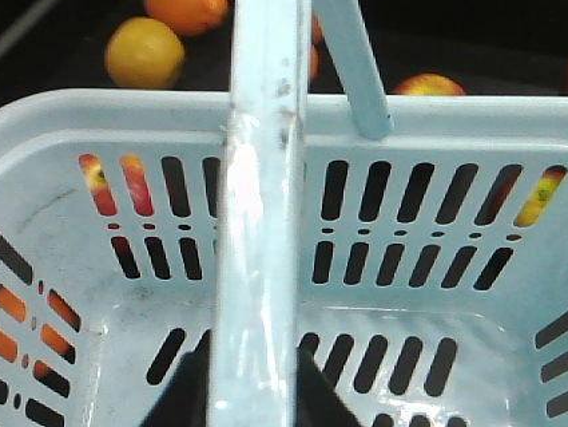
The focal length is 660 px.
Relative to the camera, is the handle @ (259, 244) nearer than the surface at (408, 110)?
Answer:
Yes.
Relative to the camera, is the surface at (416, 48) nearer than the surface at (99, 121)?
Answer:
No.
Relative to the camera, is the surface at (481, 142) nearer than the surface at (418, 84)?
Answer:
Yes.
